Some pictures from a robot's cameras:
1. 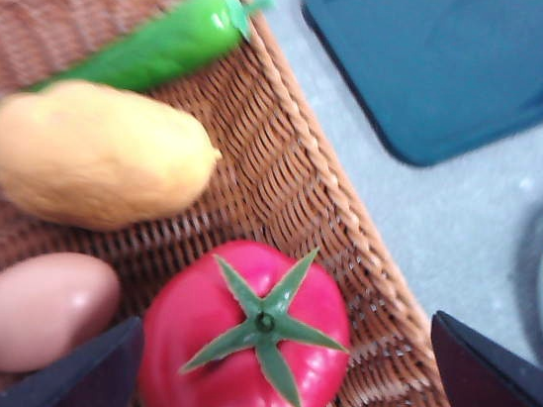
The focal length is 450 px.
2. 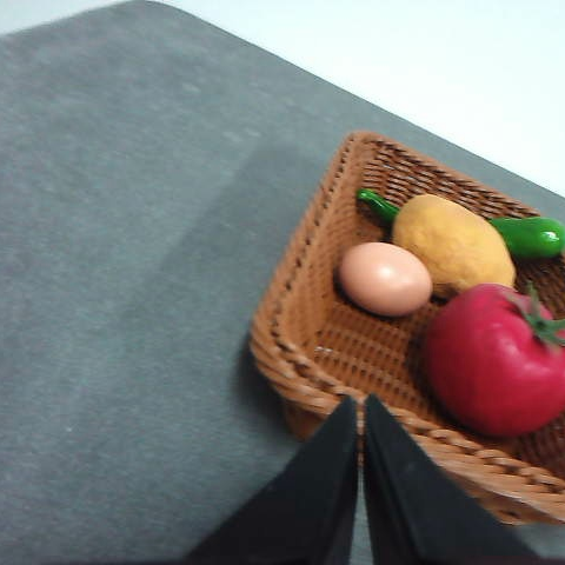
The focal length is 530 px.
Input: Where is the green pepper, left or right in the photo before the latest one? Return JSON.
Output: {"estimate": "left"}
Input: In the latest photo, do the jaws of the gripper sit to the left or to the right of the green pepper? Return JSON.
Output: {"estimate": "left"}
